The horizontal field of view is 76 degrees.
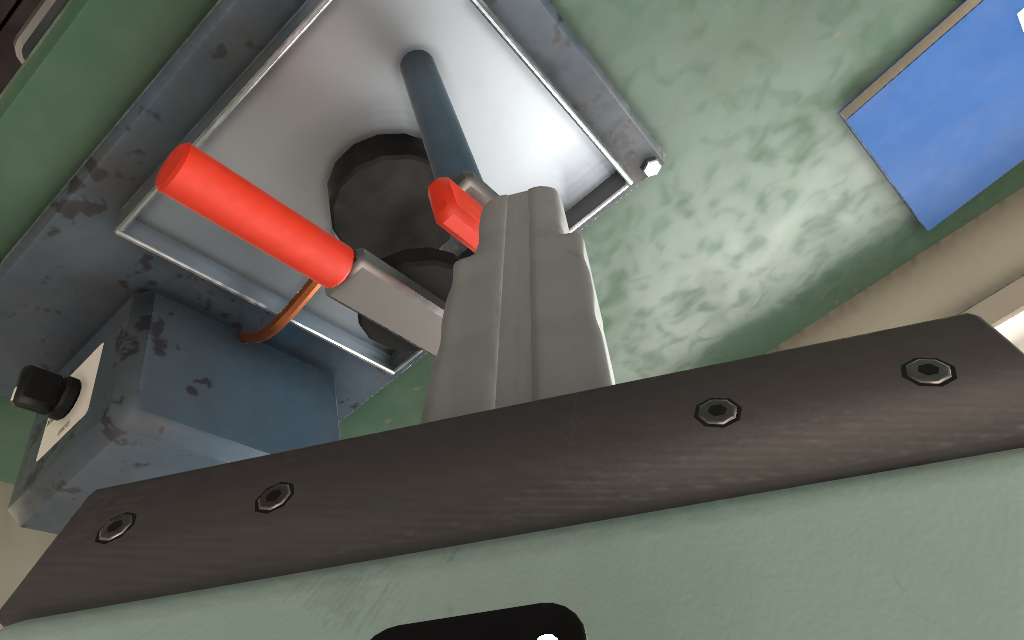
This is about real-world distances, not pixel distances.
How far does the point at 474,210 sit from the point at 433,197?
0.019 meters

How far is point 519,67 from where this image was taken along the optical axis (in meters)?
0.422

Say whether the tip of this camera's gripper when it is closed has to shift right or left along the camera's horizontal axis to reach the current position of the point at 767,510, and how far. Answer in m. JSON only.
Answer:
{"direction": "right", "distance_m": 0.017}

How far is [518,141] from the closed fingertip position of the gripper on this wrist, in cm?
29.4

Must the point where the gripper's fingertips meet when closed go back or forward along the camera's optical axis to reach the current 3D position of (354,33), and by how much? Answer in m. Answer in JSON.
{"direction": "forward", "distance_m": 0.197}

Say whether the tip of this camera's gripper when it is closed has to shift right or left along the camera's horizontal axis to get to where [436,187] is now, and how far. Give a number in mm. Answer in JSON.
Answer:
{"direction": "left", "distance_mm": 37}

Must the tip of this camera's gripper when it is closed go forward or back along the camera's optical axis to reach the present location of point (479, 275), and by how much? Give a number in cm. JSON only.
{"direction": "back", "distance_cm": 4.7}

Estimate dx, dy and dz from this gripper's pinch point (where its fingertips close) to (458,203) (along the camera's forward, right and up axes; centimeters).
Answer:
(8.6, -2.7, 2.3)

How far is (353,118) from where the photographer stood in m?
0.417

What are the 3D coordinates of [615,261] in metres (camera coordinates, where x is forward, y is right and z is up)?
(0.596, 0.095, 0.054)

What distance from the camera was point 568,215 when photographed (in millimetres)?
511

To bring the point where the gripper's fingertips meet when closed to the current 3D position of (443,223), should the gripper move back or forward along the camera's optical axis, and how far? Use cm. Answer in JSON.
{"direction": "forward", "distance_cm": 8.4}

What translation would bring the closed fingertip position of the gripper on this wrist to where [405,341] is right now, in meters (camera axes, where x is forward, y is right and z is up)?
(0.206, -0.069, -0.038)

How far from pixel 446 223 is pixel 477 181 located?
0.036 meters

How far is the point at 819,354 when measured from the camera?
0.234 ft

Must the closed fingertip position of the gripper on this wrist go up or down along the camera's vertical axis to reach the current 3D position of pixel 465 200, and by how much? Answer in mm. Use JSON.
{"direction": "up", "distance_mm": 26}

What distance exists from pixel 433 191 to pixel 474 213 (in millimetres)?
20

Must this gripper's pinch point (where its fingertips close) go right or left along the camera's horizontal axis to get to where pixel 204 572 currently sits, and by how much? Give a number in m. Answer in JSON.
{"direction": "left", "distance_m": 0.037}

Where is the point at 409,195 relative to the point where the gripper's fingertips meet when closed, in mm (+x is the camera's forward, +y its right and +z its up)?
(248, -73, 57)

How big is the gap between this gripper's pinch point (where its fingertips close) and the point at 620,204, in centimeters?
38.3
